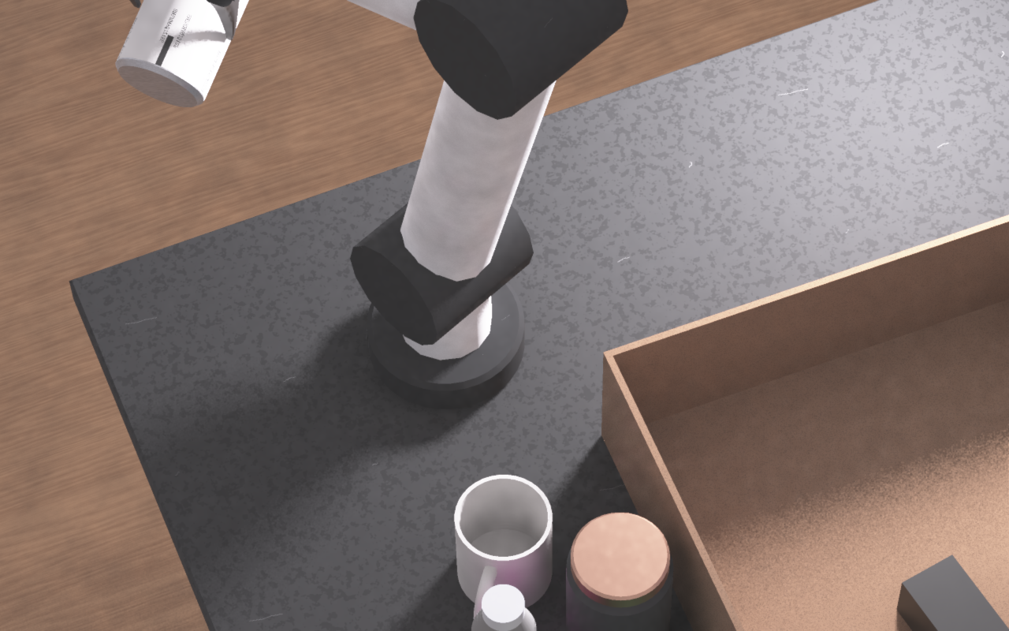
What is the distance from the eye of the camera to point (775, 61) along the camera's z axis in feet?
8.585

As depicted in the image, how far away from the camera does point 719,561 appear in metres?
2.363

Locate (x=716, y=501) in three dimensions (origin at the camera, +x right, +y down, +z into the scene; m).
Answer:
(0.160, 0.140, 2.391)

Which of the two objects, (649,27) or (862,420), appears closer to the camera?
(862,420)

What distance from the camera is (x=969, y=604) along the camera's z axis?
2.293m

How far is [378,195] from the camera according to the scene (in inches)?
100.39

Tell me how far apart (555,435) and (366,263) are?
0.685ft

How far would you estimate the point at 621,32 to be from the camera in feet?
12.546

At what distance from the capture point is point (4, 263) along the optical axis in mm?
3655

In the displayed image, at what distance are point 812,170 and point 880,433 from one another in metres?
0.251

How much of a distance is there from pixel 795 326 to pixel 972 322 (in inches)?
6.56

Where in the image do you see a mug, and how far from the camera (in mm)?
(504, 538), 2375 mm

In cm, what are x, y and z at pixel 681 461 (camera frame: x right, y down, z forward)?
(13.5, 11.1, 240.9)

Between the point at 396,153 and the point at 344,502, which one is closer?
the point at 344,502

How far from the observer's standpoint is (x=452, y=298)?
91.44 inches

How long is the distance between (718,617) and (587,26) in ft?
1.563

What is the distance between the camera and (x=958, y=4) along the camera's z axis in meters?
2.646

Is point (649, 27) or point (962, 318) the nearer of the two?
point (962, 318)
